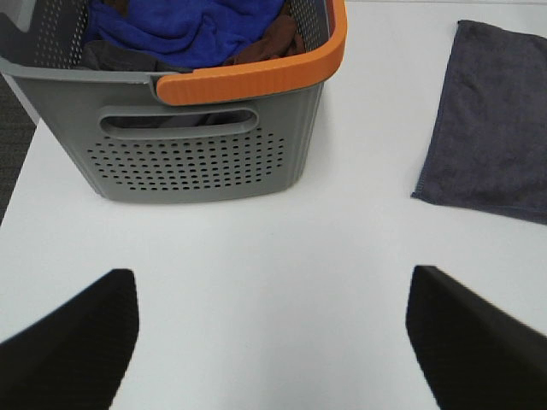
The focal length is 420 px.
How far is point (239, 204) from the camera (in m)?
0.450
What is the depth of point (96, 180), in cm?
40.3
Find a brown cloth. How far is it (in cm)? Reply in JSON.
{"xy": [282, 40], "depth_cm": 46.6}
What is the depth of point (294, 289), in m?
0.401
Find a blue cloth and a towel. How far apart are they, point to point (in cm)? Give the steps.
Blue cloth: pixel (186, 33), depth ≈ 51.7 cm
Towel: pixel (485, 164), depth ≈ 48.7 cm
Gap in the image plane ≈ 38.3 cm
Depth gap = 51.7 − 48.7 = 3.0 cm
Straight-line distance = √(gap in the image plane² + depth gap²) = √(38.3² + 3.0²) = 38.4 cm
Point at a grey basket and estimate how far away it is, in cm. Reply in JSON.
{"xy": [249, 157], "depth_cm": 38.5}
